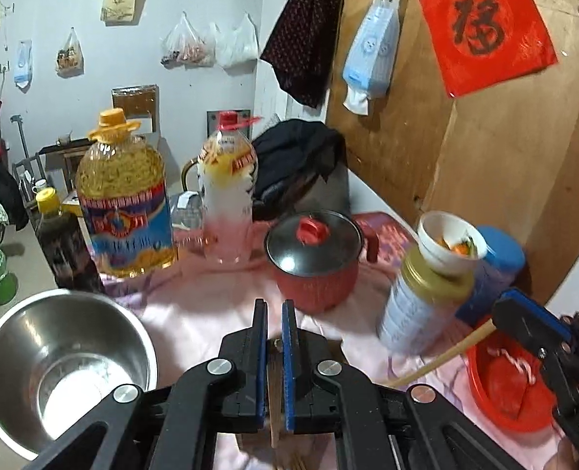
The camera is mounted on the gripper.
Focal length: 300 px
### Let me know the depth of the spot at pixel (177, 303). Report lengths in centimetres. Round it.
53 cm.

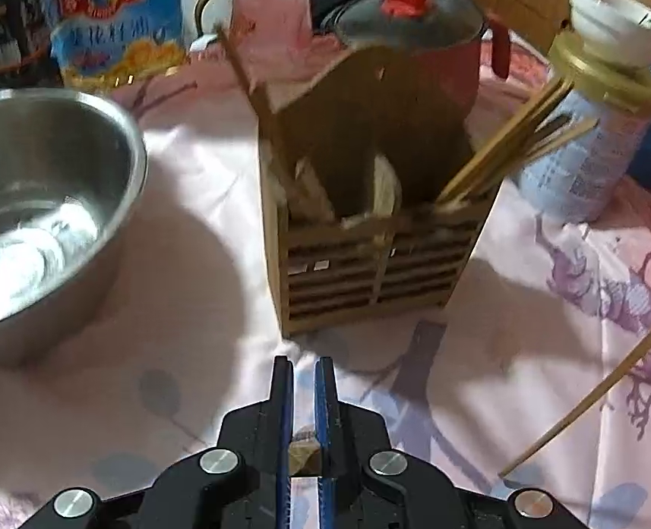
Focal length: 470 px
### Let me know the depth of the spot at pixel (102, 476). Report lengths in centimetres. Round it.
27 cm.

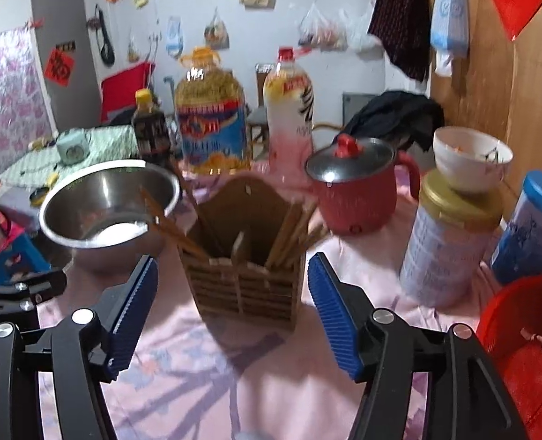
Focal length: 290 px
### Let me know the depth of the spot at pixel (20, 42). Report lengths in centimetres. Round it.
140 cm.

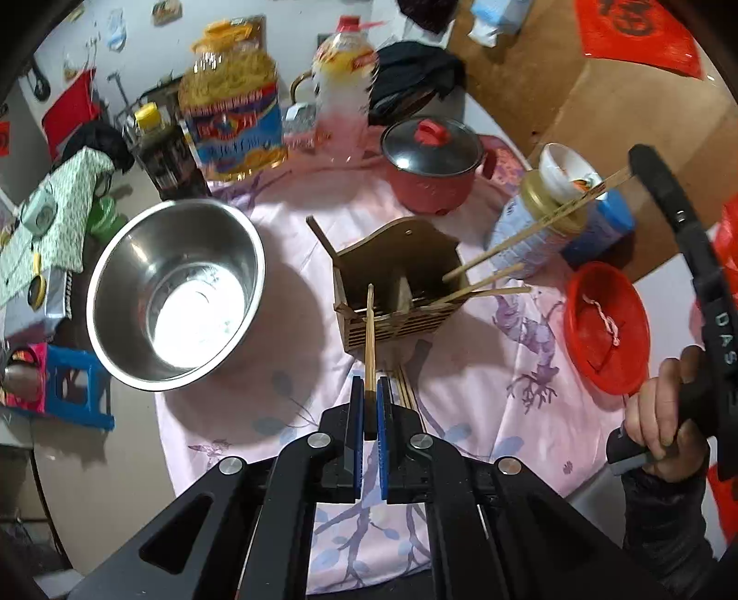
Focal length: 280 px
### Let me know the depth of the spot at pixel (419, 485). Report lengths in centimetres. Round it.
6 cm.

